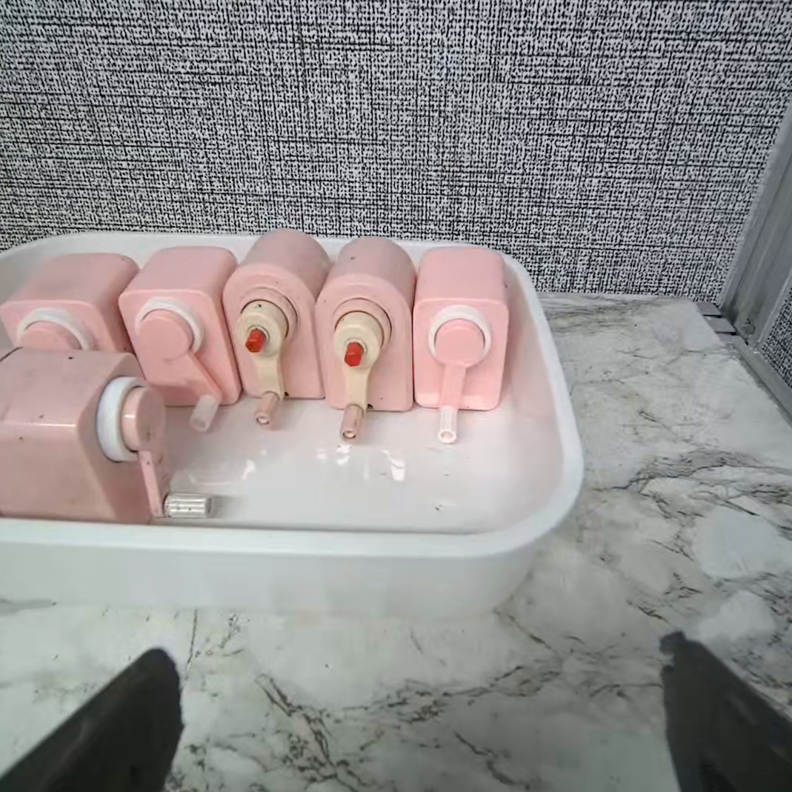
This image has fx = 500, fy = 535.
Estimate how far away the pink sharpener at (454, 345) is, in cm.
28.3
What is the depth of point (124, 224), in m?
0.486
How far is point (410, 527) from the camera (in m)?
0.253
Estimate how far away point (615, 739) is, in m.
0.184
